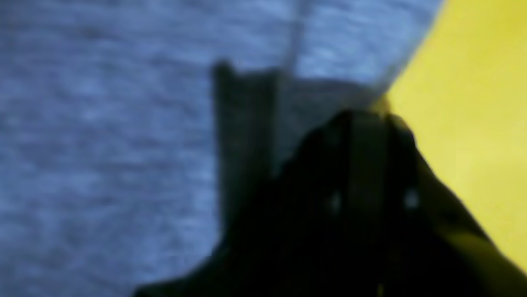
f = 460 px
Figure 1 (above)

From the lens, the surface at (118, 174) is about 9.4 centimeters away.
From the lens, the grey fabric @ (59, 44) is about 9.3 centimeters away.
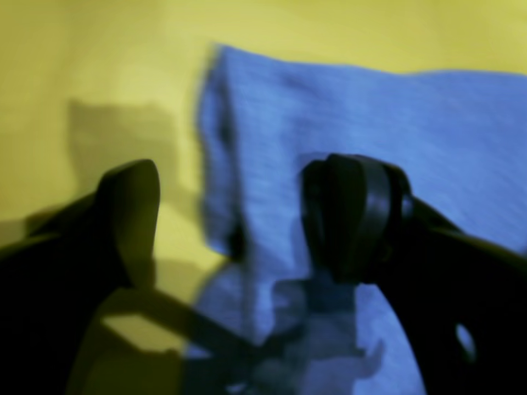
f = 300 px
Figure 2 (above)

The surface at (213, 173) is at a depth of 11.7 centimeters.
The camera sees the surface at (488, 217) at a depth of 13.6 centimeters.
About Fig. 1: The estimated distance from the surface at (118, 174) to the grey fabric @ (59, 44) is 2.5 centimeters.
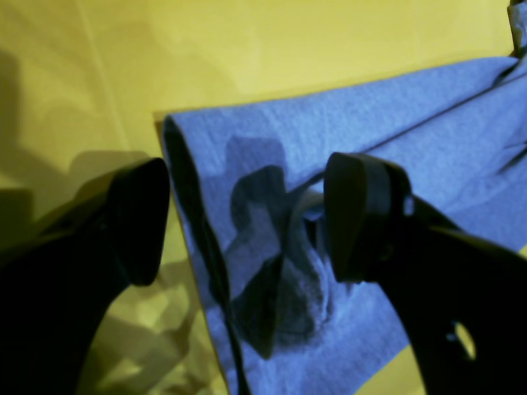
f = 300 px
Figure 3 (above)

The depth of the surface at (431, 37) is 23.5 centimeters.
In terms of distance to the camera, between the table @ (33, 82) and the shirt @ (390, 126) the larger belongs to the shirt.
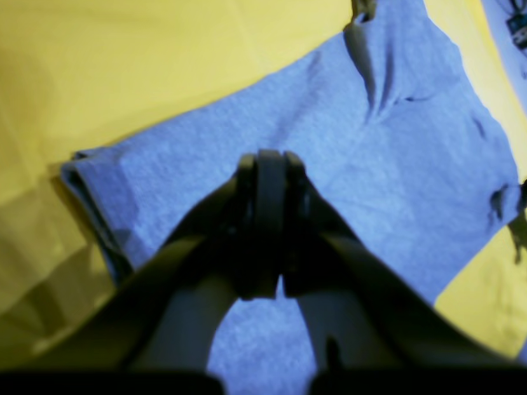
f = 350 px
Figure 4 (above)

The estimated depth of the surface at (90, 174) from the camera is 18.6 centimeters.
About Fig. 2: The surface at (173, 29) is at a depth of 11.9 centimeters.
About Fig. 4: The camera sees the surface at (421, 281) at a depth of 39.8 centimeters.
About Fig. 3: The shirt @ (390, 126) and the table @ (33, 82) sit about 18.4 centimeters from each other.
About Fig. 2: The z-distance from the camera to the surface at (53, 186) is 10.3 centimeters.
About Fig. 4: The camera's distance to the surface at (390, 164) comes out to 42.2 centimeters.
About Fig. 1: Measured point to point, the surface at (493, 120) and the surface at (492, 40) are 2.0 centimeters apart.
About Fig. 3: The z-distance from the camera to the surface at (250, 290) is 14.3 centimeters.
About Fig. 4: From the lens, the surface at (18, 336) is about 18.9 centimeters away.
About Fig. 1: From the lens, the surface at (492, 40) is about 10.8 centimeters away.
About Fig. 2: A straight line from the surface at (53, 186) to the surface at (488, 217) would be 17.8 centimeters long.
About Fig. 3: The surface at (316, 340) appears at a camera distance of 16.8 centimeters.
